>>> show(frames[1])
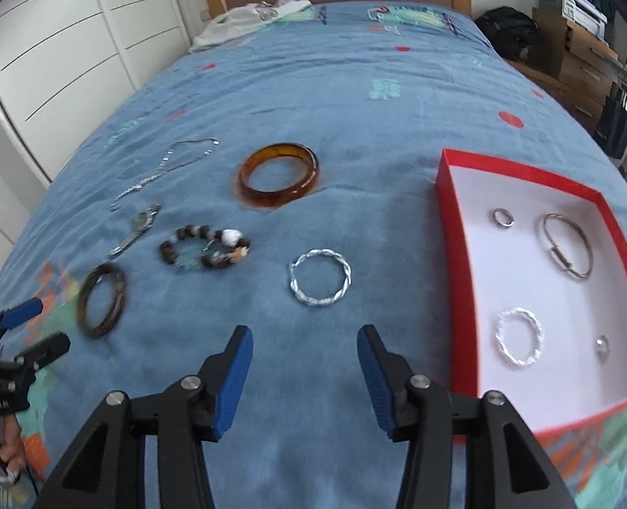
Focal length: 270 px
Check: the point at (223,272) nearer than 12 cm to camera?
no
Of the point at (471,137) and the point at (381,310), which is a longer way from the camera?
point at (471,137)
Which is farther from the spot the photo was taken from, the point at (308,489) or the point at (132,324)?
point at (132,324)
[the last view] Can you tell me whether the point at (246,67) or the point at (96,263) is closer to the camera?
point at (96,263)
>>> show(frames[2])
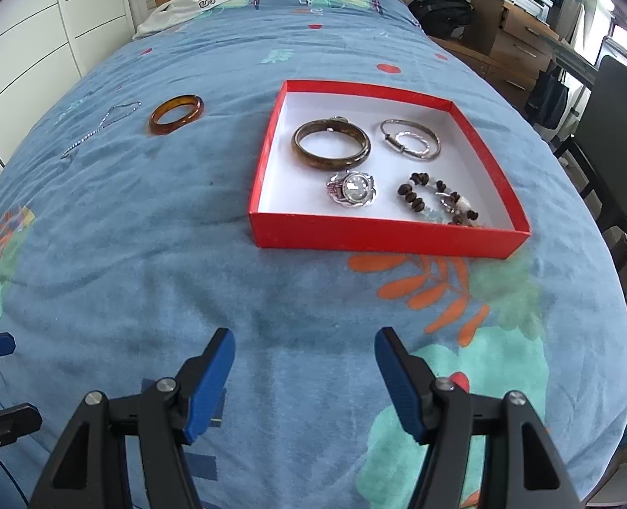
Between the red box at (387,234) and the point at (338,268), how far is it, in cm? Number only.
3.9
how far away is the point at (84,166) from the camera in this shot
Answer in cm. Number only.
24.1
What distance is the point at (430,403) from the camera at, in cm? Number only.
6.5
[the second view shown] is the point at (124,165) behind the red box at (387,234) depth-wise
yes
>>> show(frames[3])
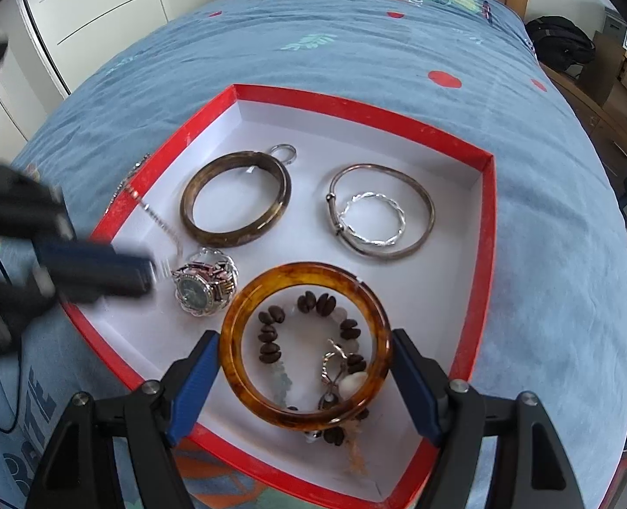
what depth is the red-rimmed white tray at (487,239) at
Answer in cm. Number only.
11.4
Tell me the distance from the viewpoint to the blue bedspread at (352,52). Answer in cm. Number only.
28.0
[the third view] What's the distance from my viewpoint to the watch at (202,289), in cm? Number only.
13.0
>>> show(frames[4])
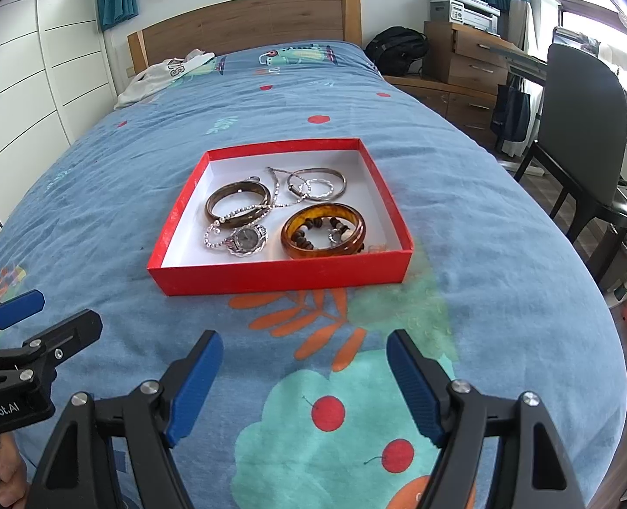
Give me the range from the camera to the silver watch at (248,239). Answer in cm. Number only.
24.2
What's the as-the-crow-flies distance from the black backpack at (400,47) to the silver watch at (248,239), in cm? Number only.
158.4
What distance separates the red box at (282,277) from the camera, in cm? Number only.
19.4
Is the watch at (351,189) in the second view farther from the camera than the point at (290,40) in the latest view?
no
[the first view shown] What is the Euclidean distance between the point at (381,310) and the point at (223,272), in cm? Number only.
11.4
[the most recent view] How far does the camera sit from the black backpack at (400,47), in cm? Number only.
113.6
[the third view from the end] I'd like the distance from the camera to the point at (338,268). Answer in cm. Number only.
17.4
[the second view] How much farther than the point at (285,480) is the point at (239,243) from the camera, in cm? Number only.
6.8
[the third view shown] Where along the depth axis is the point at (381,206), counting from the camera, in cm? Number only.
16.2
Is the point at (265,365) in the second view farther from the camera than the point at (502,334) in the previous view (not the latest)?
yes
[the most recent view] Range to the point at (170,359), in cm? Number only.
16.9
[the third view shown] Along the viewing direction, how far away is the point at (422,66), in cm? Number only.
26.2
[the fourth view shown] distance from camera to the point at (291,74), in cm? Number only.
85.2
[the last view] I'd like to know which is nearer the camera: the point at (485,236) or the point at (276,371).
point at (276,371)
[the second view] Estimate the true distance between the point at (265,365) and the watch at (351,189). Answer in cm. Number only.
14.4
